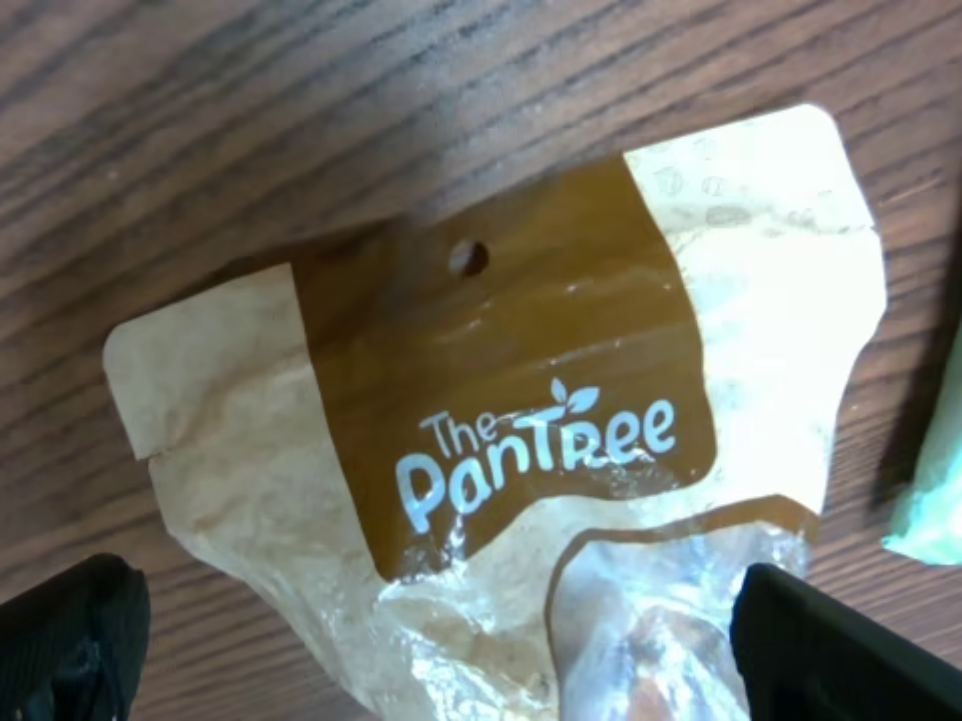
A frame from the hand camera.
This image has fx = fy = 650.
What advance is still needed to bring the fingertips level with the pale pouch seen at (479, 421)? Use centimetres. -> 3.0
